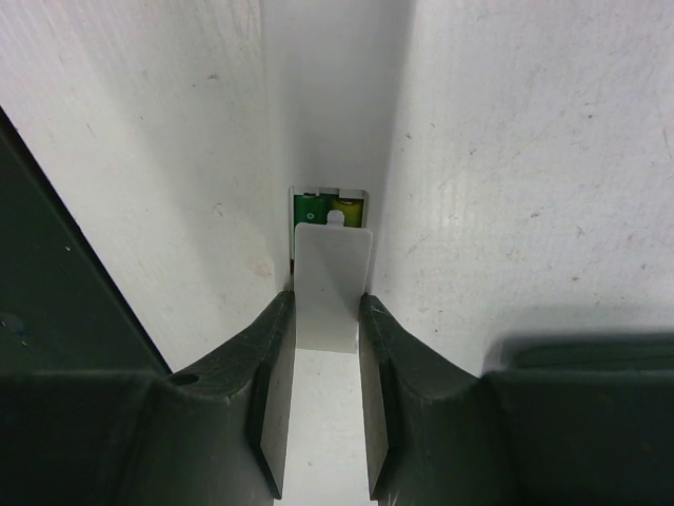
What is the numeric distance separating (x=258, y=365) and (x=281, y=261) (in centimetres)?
8.8

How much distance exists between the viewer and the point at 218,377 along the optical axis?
0.242 ft

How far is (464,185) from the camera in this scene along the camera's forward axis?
14.1cm

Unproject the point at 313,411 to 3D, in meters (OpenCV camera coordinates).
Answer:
(-0.013, 0.094, 0.243)

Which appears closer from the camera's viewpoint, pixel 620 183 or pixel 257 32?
pixel 257 32

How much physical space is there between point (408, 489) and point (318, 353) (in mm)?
142

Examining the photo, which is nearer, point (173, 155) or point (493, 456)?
point (493, 456)

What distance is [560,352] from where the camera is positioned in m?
0.18

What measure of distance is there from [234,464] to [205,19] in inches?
4.30

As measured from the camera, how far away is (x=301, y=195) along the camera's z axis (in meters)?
0.14

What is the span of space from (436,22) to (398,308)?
0.369ft

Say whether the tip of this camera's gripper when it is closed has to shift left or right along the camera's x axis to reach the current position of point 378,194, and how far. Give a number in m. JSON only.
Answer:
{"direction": "right", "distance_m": 0.018}

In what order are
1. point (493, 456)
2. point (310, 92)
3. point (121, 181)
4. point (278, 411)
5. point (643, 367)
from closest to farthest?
point (493, 456), point (278, 411), point (310, 92), point (121, 181), point (643, 367)

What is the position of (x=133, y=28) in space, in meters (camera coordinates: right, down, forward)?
(-0.056, -0.062, 0.114)

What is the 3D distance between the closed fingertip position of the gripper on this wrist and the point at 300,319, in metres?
0.01

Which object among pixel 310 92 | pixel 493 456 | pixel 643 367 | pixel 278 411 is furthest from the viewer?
pixel 643 367

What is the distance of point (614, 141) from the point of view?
12.9 cm

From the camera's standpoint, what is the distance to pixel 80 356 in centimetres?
21.8

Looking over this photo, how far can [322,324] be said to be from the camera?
158 mm

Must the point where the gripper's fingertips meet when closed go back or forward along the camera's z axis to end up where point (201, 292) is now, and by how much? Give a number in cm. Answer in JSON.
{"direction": "forward", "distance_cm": 3.3}

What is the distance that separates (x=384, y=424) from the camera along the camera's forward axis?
0.237ft

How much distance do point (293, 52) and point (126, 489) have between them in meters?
0.11

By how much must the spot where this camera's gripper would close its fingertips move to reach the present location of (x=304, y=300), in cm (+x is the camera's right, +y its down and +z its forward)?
(-0.8, -0.1, 0.2)

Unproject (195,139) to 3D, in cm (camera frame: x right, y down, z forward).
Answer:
(-4.6, -3.7, 13.5)

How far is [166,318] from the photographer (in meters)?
0.20

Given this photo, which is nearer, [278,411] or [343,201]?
[278,411]
